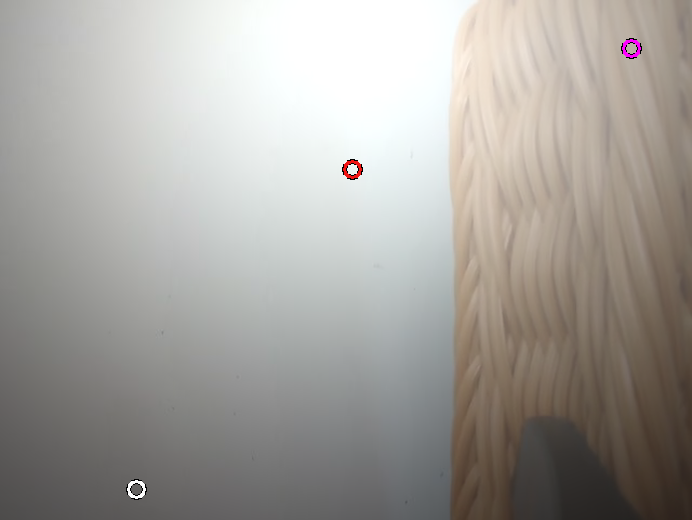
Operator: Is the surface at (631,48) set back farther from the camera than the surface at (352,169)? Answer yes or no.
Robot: no
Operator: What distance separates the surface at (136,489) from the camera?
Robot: approx. 0.259 m
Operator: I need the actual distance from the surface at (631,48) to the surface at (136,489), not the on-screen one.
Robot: approx. 0.231 m
